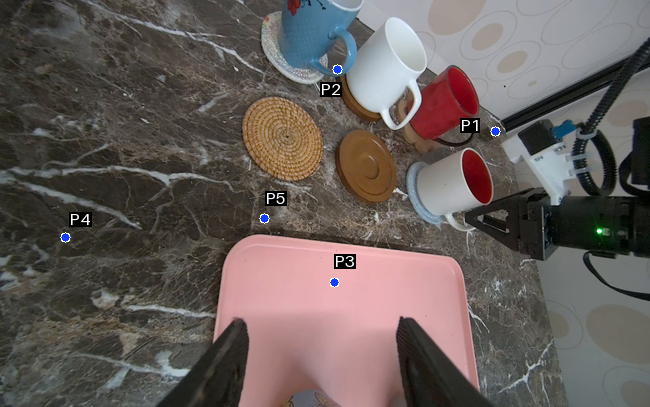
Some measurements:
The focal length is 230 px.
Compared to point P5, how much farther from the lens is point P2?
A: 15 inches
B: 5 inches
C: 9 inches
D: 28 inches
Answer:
B
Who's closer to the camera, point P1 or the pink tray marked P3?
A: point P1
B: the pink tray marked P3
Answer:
B
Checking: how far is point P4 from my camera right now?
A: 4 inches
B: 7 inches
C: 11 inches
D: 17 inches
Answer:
B
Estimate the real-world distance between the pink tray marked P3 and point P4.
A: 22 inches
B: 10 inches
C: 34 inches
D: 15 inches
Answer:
B
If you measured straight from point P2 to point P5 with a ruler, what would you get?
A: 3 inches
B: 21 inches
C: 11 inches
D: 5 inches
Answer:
C
